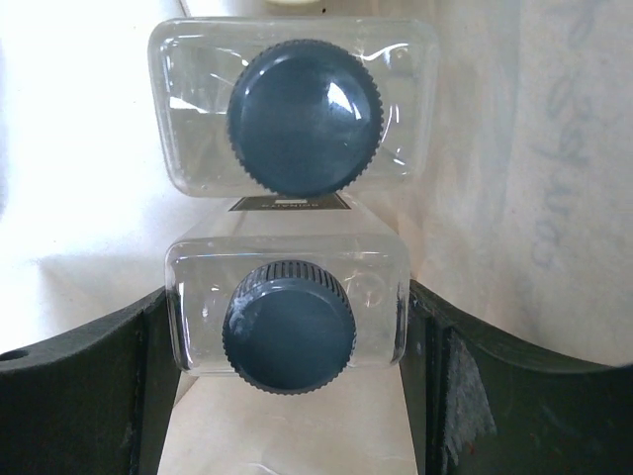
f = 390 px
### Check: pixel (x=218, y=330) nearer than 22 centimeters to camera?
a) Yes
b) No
a

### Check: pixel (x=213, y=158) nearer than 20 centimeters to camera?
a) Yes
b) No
a

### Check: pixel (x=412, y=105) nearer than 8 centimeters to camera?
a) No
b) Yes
a

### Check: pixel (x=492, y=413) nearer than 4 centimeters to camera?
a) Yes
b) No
b

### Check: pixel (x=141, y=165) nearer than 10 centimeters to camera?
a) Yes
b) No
b

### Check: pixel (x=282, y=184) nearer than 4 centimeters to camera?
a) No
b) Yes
a

